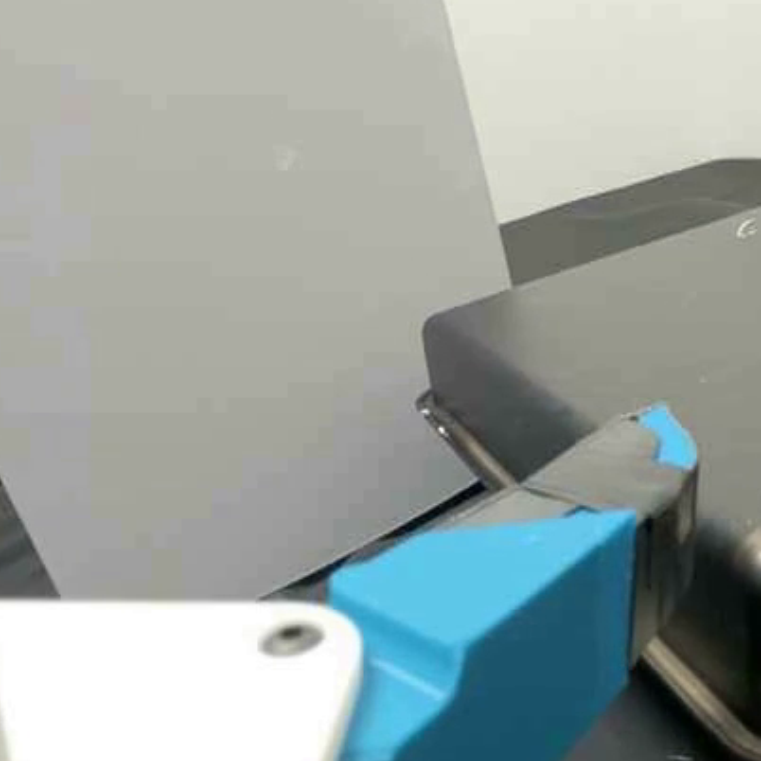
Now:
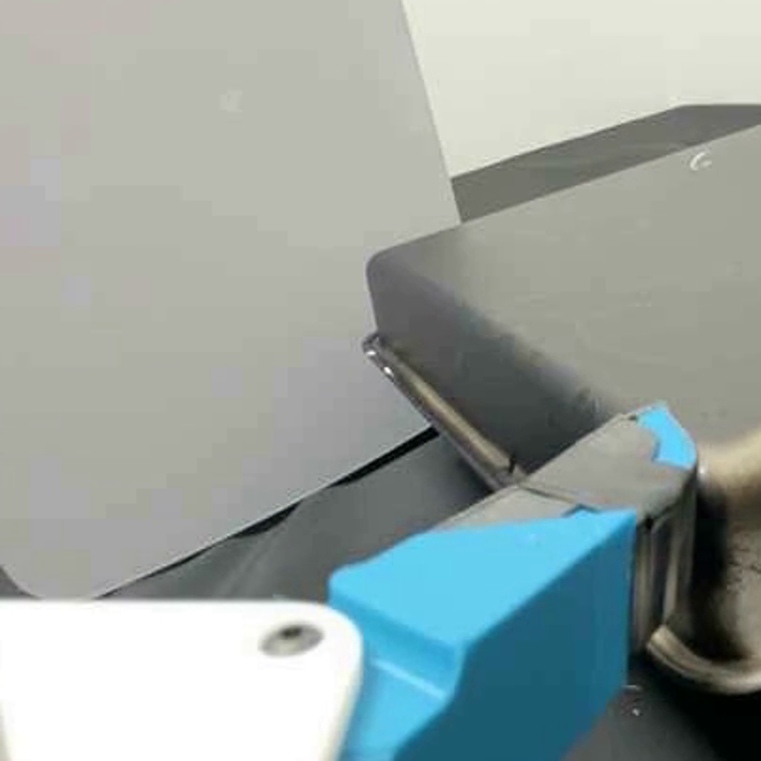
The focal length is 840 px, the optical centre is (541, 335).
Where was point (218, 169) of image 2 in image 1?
[286, 235]
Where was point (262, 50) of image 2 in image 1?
[331, 125]
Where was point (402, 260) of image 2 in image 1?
[457, 323]
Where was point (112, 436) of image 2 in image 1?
[177, 488]
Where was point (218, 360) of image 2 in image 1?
[279, 416]
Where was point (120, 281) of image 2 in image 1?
[192, 340]
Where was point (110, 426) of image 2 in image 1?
[176, 479]
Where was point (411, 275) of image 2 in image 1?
[467, 340]
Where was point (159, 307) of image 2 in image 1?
[227, 365]
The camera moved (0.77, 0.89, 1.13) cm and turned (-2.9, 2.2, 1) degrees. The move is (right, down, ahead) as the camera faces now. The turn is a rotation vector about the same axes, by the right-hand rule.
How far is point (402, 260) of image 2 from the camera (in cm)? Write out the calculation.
Match in image 1: (457, 323)
Lens distortion: small
Corrected for the turn = (457, 323) rotated by (2.9, -2.2, -1) degrees = (424, 282)
Shift in x = 424 - 402 = 22 px
Pixels from centre = 424 - 541 = -117 px
Depth = (focal length * move right - pixels from centre * move ahead) / shift = (840 * 0.77 - (-117) * 1.13) / 22 = (646.8 - (-132.21)) / 22 = 779.01 / 22 = 35.4 cm
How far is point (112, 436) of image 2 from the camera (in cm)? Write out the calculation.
Match in image 1: (177, 488)
Lens distortion: too large to triangulate
Depth: about 36.9 cm
